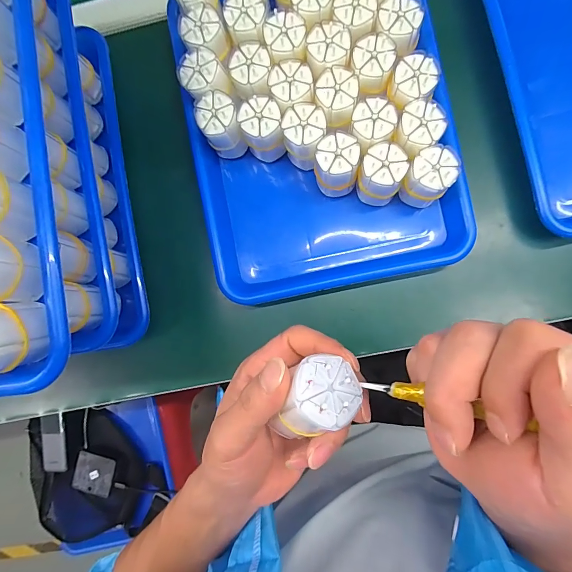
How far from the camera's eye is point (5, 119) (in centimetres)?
23.7

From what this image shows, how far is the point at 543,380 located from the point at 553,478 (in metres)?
0.043

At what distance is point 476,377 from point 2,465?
199.7 centimetres

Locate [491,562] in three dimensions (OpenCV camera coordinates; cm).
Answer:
(13.4, 18.0, 21.9)

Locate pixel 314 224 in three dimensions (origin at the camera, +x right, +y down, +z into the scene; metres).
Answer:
(0.032, -0.065, 0.379)

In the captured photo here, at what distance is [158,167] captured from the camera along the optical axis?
0.425 m

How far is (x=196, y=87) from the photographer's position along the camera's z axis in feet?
1.075

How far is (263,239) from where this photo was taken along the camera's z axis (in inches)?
14.87

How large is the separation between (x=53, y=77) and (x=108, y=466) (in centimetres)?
66.4

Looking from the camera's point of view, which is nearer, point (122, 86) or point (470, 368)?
point (470, 368)

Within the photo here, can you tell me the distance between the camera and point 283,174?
0.379 metres

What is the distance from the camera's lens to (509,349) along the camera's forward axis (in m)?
0.131

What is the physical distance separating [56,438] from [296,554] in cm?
62.6

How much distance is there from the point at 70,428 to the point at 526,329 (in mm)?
809

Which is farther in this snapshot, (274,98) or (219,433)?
(274,98)

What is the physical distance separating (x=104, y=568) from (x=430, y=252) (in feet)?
1.398

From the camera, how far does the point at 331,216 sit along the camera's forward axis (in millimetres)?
376

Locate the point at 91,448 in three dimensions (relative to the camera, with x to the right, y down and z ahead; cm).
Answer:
(-39.3, 33.3, 72.6)

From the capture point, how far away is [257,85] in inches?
12.56

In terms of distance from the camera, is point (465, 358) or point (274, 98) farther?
point (274, 98)

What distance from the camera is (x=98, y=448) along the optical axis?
28.90 inches

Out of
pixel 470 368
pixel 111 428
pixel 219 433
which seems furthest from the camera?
pixel 111 428

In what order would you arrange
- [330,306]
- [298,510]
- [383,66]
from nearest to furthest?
[383,66] → [298,510] → [330,306]
